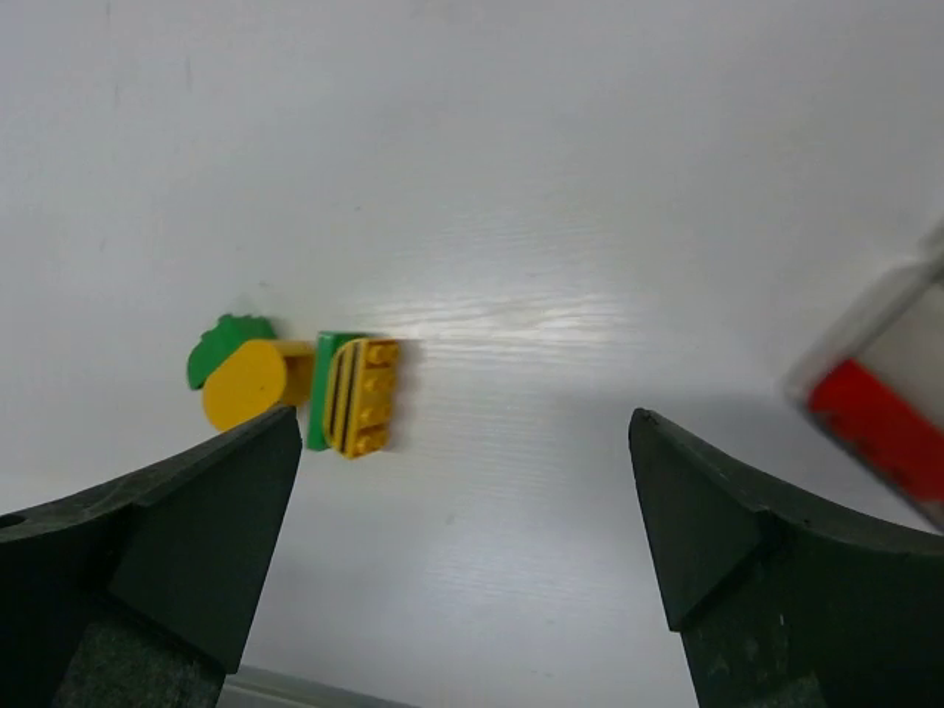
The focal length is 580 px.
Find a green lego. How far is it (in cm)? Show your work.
Location: (233, 331)
Opposite edges: (187, 367), (263, 317)
Apparent span = sqrt((263 - 187)^2 + (367 - 317)^2) = 91 px
Physical span: about 5.1 cm
Distance from the camera = focal length * physical span / apparent span = 580 * 5.1 / 91 = 32.5 cm
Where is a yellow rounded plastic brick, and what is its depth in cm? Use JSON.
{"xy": [267, 372], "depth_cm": 31.1}
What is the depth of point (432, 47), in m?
0.310
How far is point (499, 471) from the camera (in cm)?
30.0
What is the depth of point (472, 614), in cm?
30.6
